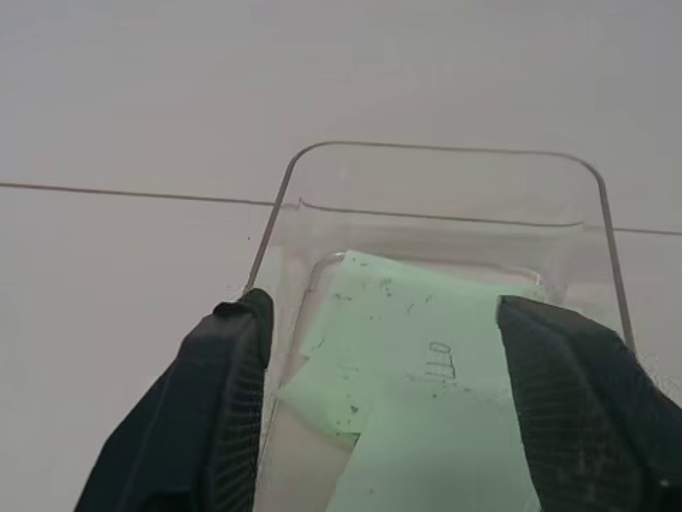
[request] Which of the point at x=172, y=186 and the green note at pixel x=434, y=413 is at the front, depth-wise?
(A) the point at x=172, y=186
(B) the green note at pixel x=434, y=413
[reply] (B) the green note at pixel x=434, y=413
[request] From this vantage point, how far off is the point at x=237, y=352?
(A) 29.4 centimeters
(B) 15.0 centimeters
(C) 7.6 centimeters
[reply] (C) 7.6 centimeters
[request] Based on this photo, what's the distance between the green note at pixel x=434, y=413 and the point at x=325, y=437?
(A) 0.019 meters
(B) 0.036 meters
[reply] (B) 0.036 meters
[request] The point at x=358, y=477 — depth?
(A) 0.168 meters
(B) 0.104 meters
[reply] (A) 0.168 meters
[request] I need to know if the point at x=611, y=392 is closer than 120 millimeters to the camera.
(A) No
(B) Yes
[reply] (B) Yes
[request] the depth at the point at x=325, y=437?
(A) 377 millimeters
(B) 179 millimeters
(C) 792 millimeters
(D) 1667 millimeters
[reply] (B) 179 millimeters
